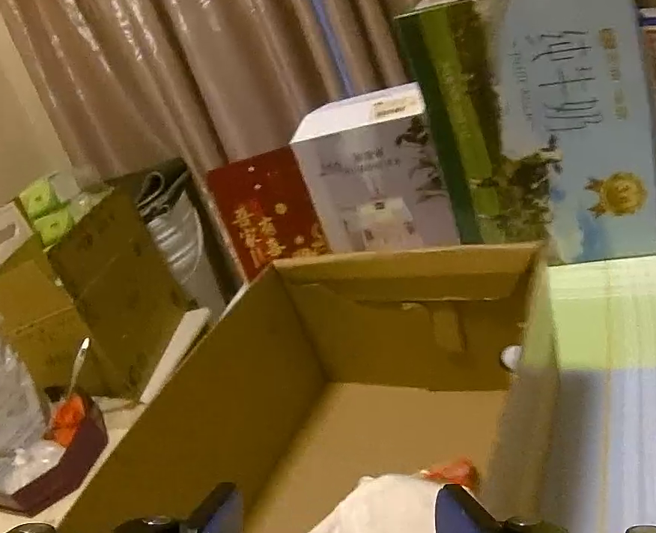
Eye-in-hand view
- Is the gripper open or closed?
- Open, with its fingers apart.
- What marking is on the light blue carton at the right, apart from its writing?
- It has a round gold medal-like emblem with ribbon shapes around it.
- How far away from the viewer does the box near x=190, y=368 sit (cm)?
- About 36.1cm
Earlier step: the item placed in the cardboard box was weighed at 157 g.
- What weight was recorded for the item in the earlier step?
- 157 g
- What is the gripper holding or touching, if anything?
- It doesn't appear to be holding anything.
